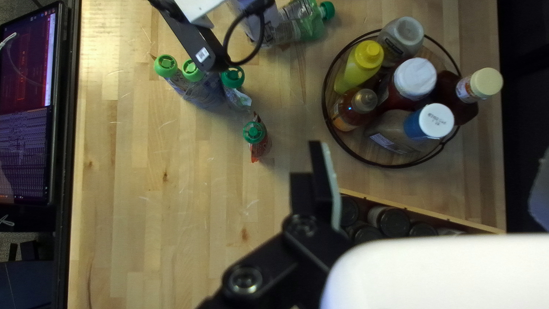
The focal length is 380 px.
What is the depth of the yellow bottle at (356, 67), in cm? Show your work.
Actual size ≈ 4.1 cm
Endpoints: (347, 61), (371, 76)
Size in the image = √((371 - 347)² + (76 - 61)²) = 28 px
Depth = focal length × actual size / size in the image = 380 × 4.1 / 28 = 55.6 cm
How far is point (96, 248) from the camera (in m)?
0.665
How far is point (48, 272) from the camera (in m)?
0.855
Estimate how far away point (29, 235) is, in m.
1.471
